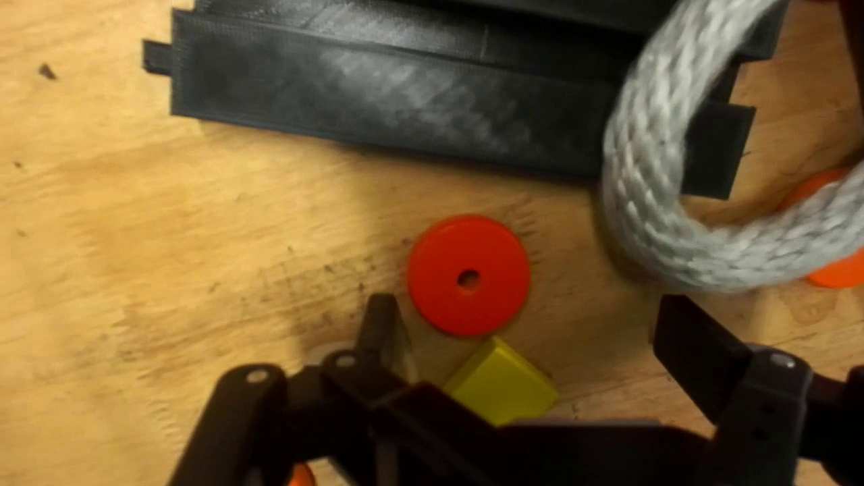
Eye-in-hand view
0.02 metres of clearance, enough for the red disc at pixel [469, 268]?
No
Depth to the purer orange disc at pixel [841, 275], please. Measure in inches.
5.9 inches
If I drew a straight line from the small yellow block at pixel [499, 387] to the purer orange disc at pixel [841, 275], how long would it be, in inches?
4.2 inches
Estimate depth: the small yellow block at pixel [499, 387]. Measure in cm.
15.4 centimetres
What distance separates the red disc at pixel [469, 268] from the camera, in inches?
5.7 inches
